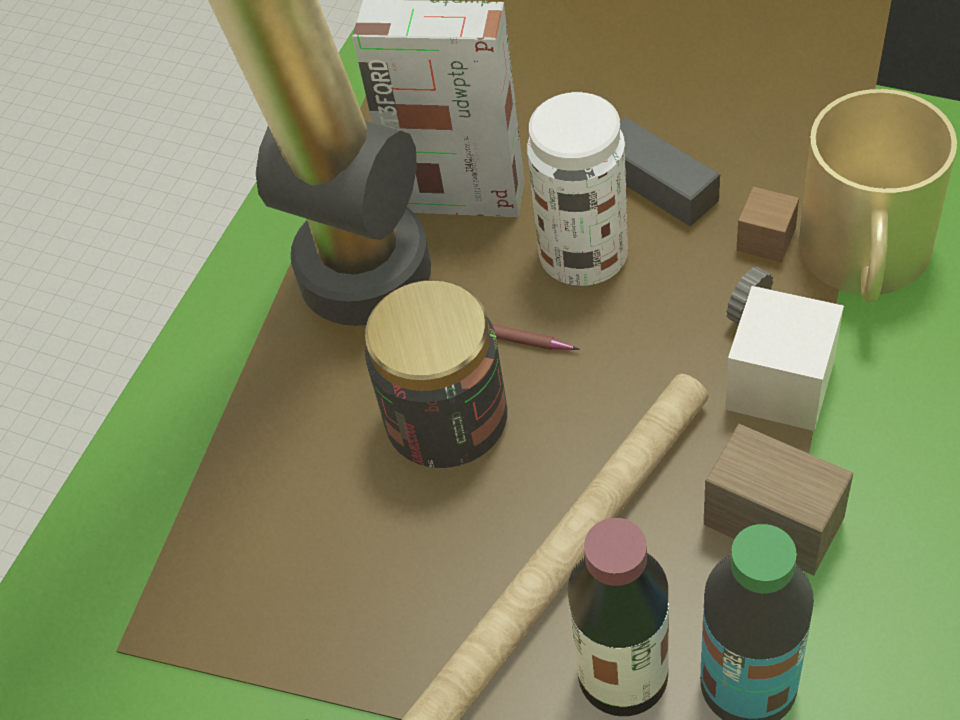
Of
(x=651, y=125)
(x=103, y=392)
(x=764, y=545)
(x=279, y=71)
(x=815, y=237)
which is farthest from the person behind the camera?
(x=103, y=392)

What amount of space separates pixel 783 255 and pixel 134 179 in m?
1.489

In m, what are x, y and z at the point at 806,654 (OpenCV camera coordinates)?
(0.184, 0.166, 0.816)

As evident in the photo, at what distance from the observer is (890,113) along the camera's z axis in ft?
3.060

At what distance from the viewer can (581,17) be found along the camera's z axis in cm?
113.8

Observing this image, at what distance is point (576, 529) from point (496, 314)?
0.621 ft

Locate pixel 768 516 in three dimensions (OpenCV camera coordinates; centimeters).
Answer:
(16.3, 8.8, 81.6)

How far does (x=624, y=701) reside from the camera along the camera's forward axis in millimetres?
786

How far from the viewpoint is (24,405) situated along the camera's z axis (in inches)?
79.31

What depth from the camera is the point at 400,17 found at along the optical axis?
909mm

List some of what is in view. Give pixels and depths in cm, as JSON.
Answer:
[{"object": "bottle", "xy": [755, 627], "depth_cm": 70.0}, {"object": "jar", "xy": [436, 373], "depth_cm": 82.9}]

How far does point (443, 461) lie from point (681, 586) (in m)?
0.165

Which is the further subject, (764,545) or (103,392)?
(103,392)

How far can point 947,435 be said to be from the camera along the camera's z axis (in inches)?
34.98

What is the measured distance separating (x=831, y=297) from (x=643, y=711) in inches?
12.38

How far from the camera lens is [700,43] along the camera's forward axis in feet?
3.631

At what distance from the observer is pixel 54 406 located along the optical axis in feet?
6.588

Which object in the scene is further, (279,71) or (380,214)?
(380,214)
